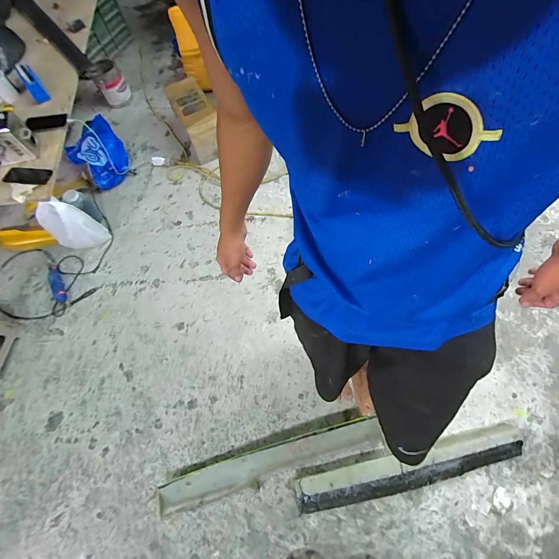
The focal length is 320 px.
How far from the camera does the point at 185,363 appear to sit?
1.270m

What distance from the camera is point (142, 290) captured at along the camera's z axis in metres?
1.407

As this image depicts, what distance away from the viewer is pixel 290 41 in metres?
0.196

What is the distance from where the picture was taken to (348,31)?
17.9 centimetres

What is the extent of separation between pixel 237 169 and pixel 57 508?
1.280m

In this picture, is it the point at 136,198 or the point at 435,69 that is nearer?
the point at 435,69

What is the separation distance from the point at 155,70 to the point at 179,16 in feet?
1.409

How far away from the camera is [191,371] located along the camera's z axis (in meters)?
1.255

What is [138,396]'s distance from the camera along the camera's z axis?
4.029ft

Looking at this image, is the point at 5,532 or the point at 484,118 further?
the point at 5,532

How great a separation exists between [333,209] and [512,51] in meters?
0.208

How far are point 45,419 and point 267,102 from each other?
1439 millimetres

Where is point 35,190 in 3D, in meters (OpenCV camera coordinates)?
(-0.876, -0.322, 1.162)

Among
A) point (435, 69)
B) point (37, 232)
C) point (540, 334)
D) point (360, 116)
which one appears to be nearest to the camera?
point (435, 69)

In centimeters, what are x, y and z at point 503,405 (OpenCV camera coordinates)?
(81.0, 45.5, 114.5)

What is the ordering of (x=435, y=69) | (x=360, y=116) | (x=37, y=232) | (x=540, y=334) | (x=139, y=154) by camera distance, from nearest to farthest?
(x=435, y=69)
(x=360, y=116)
(x=540, y=334)
(x=37, y=232)
(x=139, y=154)

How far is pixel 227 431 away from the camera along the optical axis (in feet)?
3.833

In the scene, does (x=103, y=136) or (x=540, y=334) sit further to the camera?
(x=103, y=136)

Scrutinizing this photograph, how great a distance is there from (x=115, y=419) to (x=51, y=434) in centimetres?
22.2

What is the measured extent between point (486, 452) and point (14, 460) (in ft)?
5.263

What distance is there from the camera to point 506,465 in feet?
3.466

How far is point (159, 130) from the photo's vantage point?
1.753 meters

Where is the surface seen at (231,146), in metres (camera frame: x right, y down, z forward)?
(-0.073, -0.205, 0.489)
